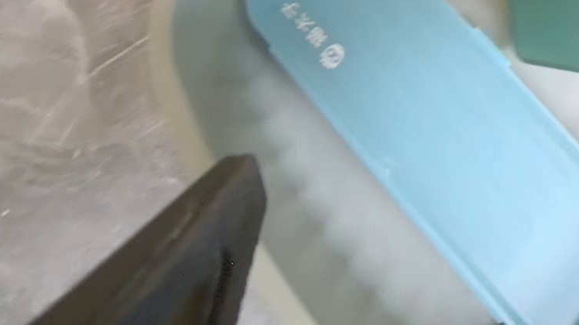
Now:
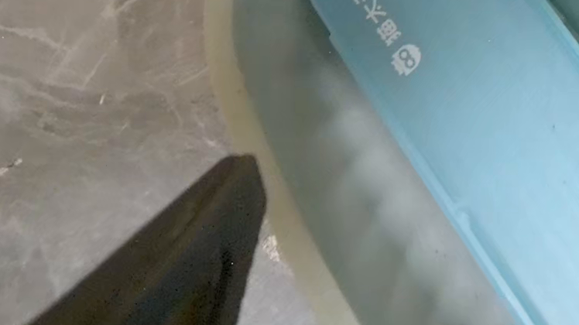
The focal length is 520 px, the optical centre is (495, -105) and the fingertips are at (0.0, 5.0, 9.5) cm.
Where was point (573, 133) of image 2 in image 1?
[477, 95]
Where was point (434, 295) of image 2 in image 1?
[346, 263]
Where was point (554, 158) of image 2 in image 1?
[461, 116]
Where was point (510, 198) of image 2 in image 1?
[426, 152]
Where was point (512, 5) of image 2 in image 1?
[420, 2]
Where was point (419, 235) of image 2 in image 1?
[335, 214]
